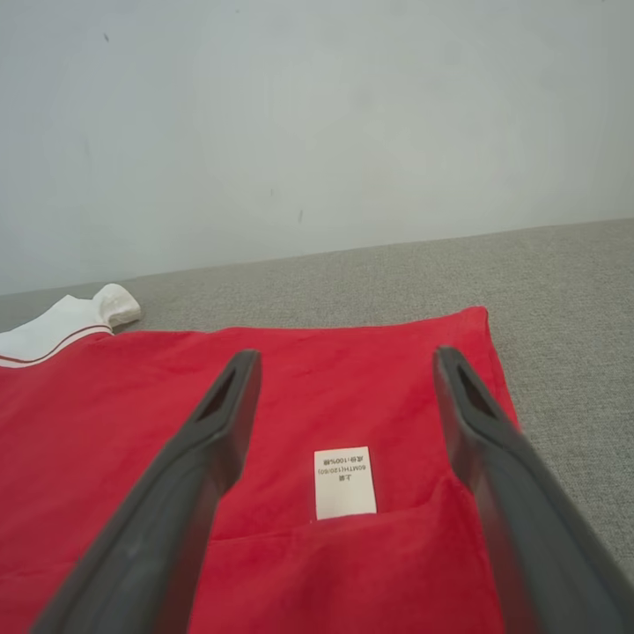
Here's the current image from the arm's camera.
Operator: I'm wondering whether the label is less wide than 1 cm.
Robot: no
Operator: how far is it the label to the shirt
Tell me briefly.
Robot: About 16.2 cm, straight-line.
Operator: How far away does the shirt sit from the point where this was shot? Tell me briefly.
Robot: It's about 26.0 cm away.
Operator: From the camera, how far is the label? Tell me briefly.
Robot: Approximately 19.5 cm.
